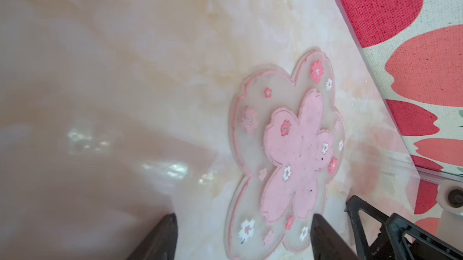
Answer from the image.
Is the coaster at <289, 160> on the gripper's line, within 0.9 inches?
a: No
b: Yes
a
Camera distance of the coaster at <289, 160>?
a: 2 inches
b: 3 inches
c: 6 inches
c
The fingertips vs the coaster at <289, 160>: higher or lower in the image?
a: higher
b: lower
b
